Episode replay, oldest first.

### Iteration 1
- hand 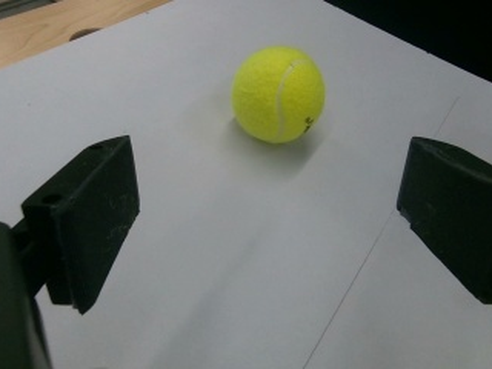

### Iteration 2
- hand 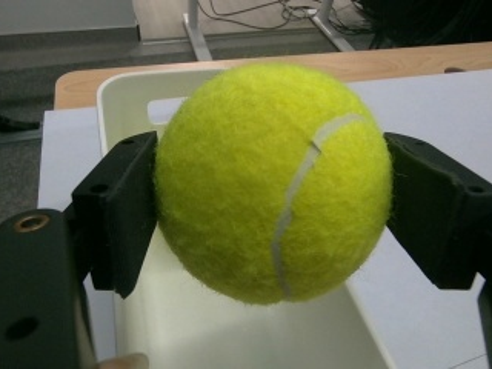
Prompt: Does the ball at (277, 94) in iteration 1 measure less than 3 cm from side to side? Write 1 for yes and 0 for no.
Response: 0

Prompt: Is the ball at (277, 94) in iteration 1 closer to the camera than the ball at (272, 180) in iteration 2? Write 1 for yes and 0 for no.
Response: 0

